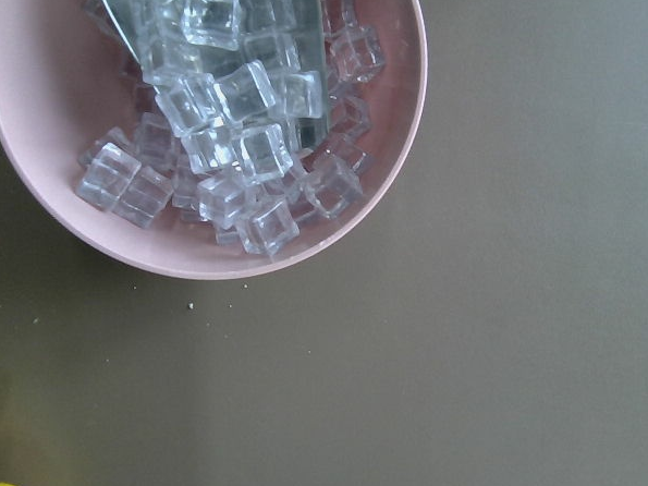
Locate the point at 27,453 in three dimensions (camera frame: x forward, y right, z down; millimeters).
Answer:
(332, -194, 138)

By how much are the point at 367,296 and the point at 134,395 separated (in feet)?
0.548

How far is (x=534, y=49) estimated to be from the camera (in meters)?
0.334

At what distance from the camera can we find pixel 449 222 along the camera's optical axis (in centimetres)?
34.0

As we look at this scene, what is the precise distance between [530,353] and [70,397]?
311mm

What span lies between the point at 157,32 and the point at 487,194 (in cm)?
22.6

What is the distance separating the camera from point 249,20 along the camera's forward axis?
238mm

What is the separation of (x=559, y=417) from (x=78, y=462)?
329 millimetres

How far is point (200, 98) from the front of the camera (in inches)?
9.44

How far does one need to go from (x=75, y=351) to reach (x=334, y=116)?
22.5 centimetres

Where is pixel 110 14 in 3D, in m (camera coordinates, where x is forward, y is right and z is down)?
(0.231, -0.098, -0.105)

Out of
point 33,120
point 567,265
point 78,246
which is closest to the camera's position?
point 33,120

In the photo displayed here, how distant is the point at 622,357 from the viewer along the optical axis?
0.354 metres

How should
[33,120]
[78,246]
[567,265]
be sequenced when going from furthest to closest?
1. [567,265]
2. [78,246]
3. [33,120]

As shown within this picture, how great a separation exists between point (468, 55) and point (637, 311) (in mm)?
214

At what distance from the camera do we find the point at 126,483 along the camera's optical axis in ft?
1.109

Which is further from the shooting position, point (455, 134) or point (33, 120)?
point (455, 134)

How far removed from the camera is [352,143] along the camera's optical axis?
28.0 cm

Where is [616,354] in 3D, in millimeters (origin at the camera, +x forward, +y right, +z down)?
(354, 207, 79)

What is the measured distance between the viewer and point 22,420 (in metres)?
0.330

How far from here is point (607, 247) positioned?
347 millimetres

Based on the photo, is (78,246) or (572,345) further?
(572,345)

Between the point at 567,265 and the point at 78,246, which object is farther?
the point at 567,265
